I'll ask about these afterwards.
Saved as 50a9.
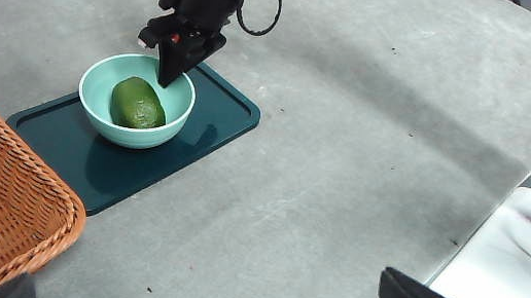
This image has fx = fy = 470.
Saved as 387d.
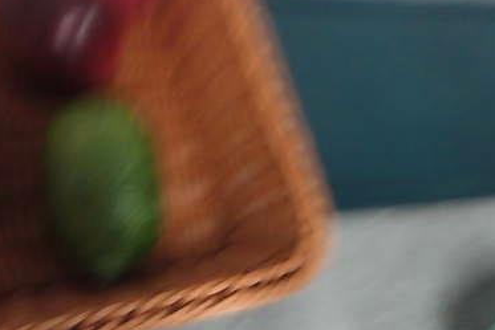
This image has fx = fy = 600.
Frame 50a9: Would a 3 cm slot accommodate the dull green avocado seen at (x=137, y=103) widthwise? No
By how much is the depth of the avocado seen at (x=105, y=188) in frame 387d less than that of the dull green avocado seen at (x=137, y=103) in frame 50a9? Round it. 25 cm
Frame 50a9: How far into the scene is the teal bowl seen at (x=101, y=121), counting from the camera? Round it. About 47 cm
